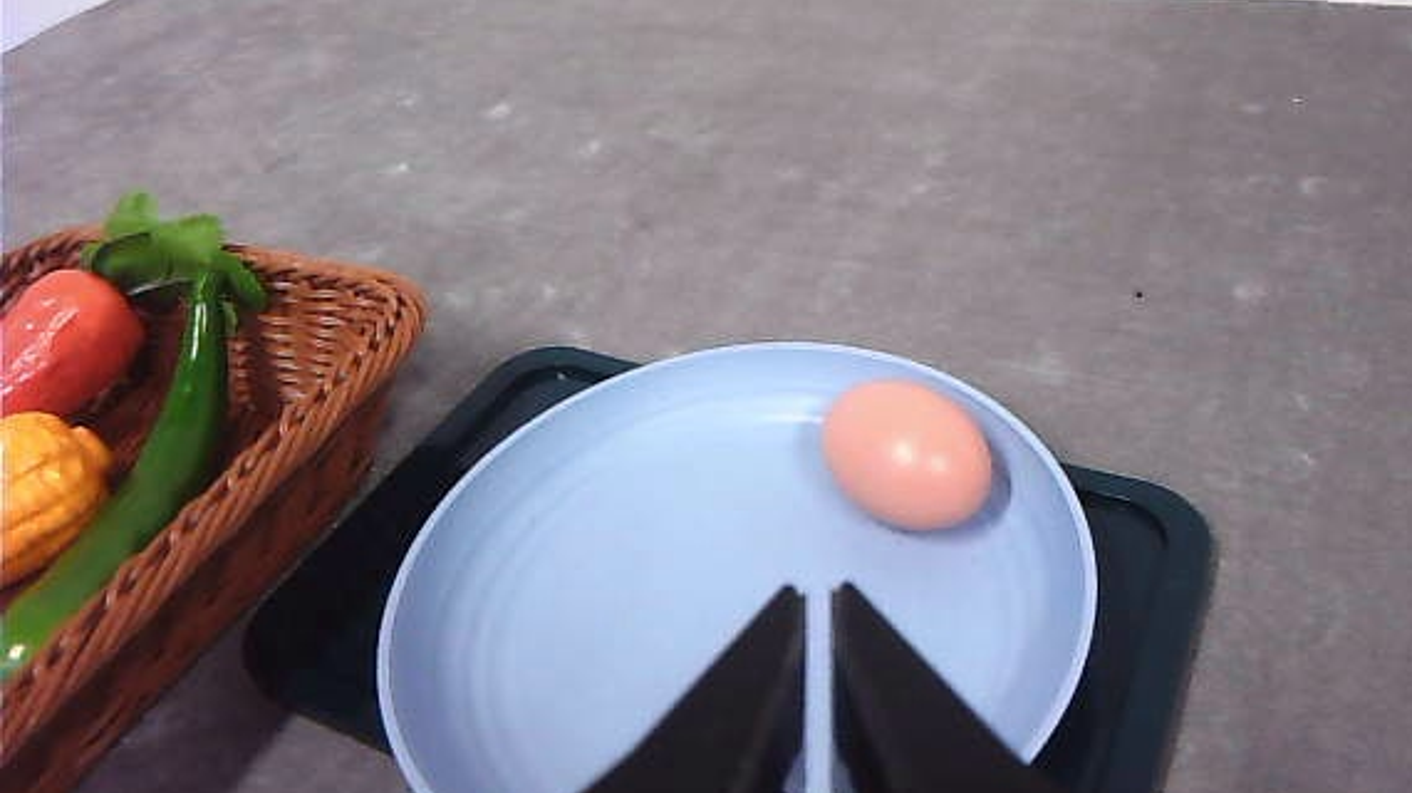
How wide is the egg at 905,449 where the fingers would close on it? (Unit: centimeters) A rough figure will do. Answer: 5cm.
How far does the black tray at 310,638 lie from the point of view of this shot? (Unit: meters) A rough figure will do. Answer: 0.34m.
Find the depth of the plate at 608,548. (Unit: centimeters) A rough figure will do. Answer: 36cm.
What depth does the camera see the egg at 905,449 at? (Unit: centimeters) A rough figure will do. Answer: 33cm.
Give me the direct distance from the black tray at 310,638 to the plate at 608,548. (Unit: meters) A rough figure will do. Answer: 0.09m.
